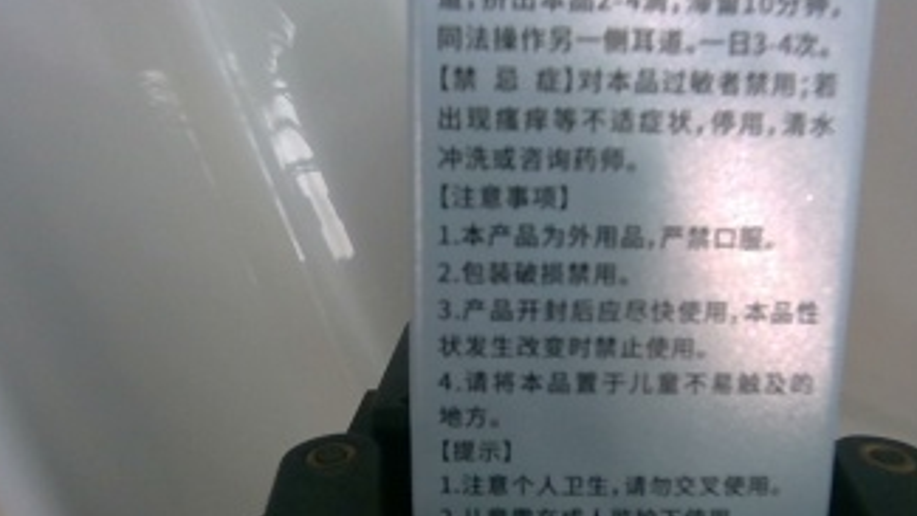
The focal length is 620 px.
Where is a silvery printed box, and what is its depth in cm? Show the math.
Location: (641, 111)
Edges: (416, 317), (842, 317)
Size in pixels = 842 - 416 = 426 px
True size: about 4.4 cm
Depth = focal length * true size / size in pixels = 620 * 4.4 / 426 = 6.4 cm
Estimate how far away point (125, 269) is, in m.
0.203
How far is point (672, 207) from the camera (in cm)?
6.1
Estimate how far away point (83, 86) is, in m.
0.195
